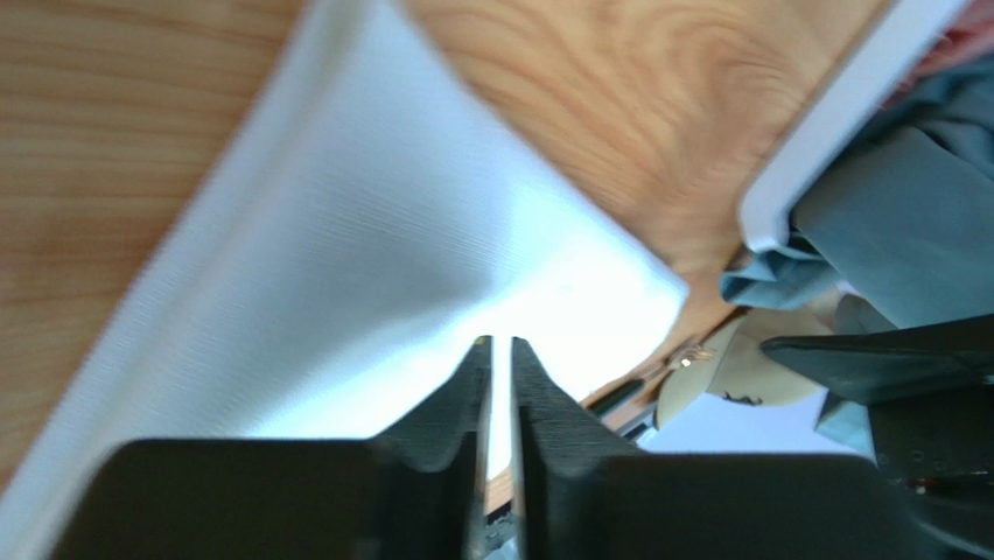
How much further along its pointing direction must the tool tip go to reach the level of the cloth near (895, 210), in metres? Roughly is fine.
Close to 0.11 m.
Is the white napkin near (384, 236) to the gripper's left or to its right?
That's left.
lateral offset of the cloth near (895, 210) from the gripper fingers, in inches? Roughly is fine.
Something like 8 in to the right.
